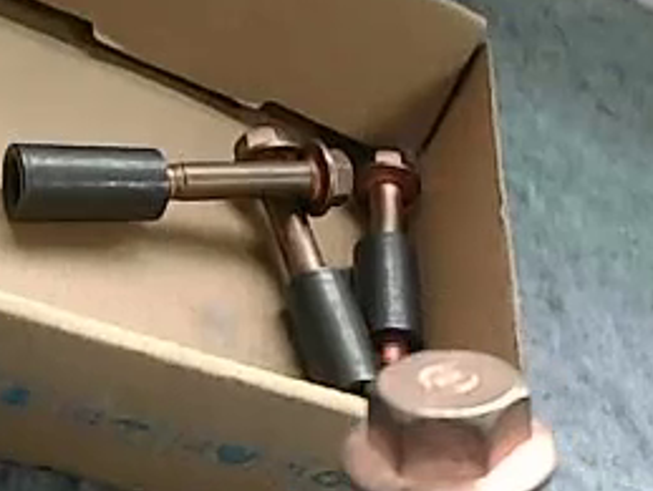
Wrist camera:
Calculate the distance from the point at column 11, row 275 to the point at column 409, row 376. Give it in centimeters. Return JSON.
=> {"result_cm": 17.3}
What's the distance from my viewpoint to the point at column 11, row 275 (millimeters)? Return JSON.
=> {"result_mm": 269}
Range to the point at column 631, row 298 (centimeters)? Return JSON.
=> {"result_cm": 39.1}
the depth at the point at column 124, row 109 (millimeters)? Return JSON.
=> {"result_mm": 318}
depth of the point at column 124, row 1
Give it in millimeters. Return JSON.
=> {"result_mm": 316}
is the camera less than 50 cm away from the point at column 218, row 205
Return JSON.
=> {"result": true}
